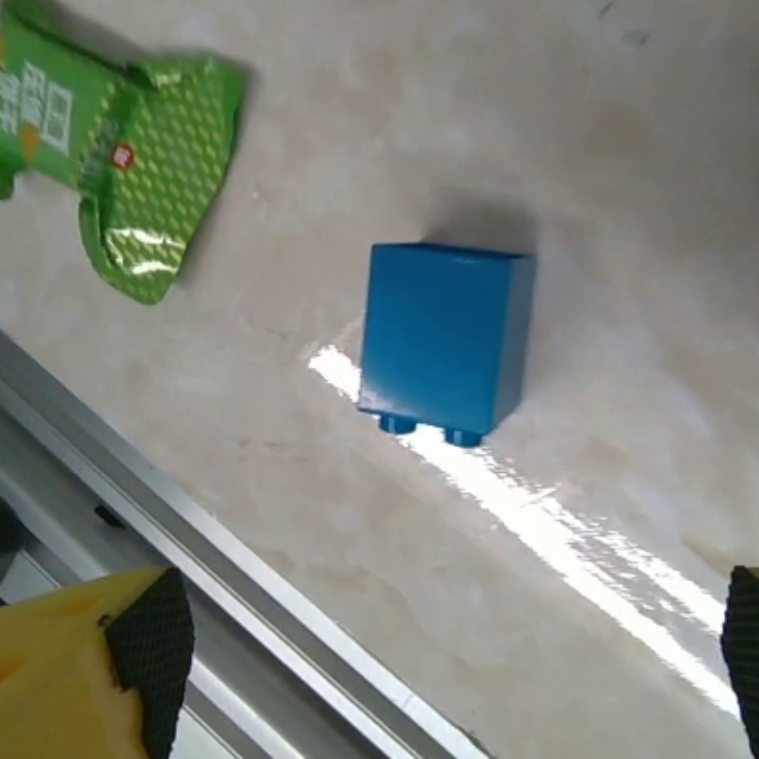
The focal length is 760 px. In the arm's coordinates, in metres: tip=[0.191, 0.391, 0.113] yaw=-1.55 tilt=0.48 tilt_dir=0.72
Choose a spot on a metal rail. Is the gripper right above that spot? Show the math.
Metal rail: at (12, 428)
Going straight down, the gripper lands at: (585, 428)
Gap right in the picture ≈ -0.193 m
Gap up in the picture ≈ -0.014 m
Picture right, in the arm's axes = (cos(yaw), sin(yaw)) = (cos(-1.55), sin(-1.55)) = (0.021, -1.000)
Picture up, in the arm's axes = (-sin(yaw), cos(yaw)) = (1.000, 0.021)
Move = gap right × picture right + gap up × picture up = -0.193 × (0.021, -1.000) + (-0.014) × (1.000, 0.021) = (-0.018, 0.193) m
Goal = tip + move = (0.191, 0.391) + (-0.018, 0.193) = (0.173, 0.584) m
Distance to move = √((-0.018)² + 0.193²) = 0.194 m
Lined up (within 0.02 m)? 0.194 ≥ 0.02, so no
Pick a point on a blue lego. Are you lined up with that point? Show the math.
Blue lego: at (447, 340)
Going straight down, the gripper lands at: (585, 428)
Gap right in the picture ≈ -0.024 m
Gap up in the picture ≈ 0.025 m
Picture right, in the arm's axes = (cos(yaw), sin(yaw)) = (cos(-1.55), sin(-1.55)) = (0.021, -1.000)
Picture up, in the arm's axes = (-sin(yaw), cos(yaw)) = (1.000, 0.021)
Move = gap right × picture right + gap up × picture up = -0.024 × (0.021, -1.000) + 0.025 × (1.000, 0.021) = (0.024, 0.025) m
Goal = tip + move = (0.191, 0.391) + (0.024, 0.025) = (0.215, 0.416) m
Distance to move = √(0.024² + 0.025²) = 0.035 m
Lined up (within 0.02 m)? 0.035 ≥ 0.02, so no
